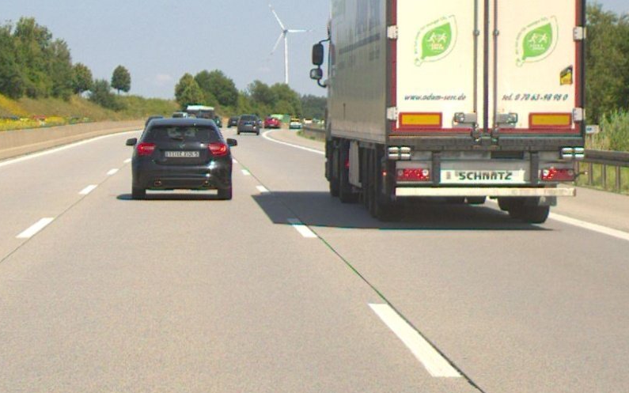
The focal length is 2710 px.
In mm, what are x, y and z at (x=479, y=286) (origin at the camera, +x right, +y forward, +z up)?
(1412, 23320, -764)

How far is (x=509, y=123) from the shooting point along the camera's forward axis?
34193 mm

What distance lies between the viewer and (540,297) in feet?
72.0

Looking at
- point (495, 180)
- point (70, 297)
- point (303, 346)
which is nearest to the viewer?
point (303, 346)

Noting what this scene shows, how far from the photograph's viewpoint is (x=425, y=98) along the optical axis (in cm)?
3434

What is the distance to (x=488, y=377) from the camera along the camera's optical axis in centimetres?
1546

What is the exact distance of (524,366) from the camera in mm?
16088

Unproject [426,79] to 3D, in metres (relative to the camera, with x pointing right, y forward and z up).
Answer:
(1.42, 34.30, 1.47)

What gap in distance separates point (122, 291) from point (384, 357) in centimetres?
597

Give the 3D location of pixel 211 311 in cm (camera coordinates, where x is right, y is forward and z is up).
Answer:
(-76, 2015, -85)

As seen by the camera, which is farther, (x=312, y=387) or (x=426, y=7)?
(x=426, y=7)

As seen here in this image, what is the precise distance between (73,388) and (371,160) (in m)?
30.3

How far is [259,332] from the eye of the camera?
18322 mm

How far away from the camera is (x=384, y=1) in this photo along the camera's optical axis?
40897 millimetres

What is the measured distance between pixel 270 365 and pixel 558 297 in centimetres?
653

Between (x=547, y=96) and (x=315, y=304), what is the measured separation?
1409cm

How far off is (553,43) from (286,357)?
18.2 metres

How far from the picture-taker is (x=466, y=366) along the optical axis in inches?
629

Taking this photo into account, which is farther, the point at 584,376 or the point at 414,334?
the point at 414,334

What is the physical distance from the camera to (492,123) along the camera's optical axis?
3446 cm

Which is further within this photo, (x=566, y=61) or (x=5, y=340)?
(x=566, y=61)

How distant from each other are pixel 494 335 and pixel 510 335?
289 millimetres

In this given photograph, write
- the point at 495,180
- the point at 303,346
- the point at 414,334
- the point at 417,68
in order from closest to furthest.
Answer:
the point at 303,346 < the point at 414,334 < the point at 417,68 < the point at 495,180
